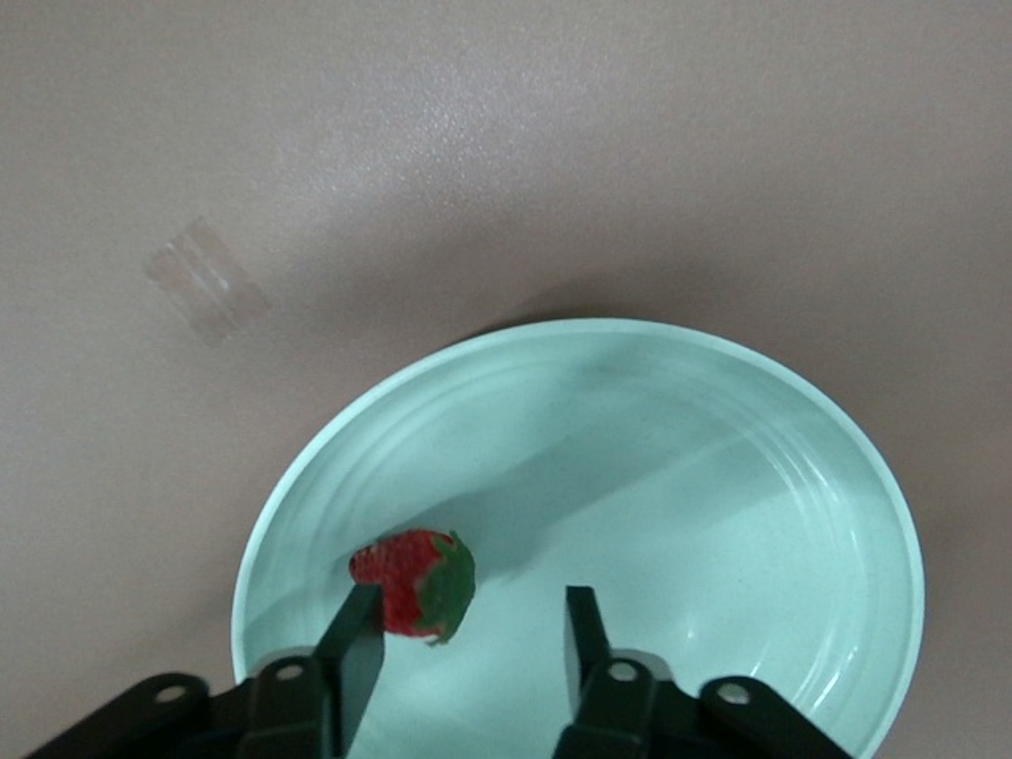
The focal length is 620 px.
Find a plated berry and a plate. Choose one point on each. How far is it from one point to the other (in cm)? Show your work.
Plated berry: pixel (415, 584), depth ≈ 16.8 cm
Plate: pixel (821, 475), depth ≈ 17.7 cm
Gap across the image ≈ 12.0 cm
Depth gap = 17.7 - 16.8 = 0.9 cm
Straight-line distance = sqrt(gap across the image^2 + depth gap^2) = sqrt(12.0^2 + 0.9^2) = 12.0 cm
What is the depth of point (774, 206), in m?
0.170
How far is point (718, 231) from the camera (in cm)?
17.2
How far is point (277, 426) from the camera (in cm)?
18.1
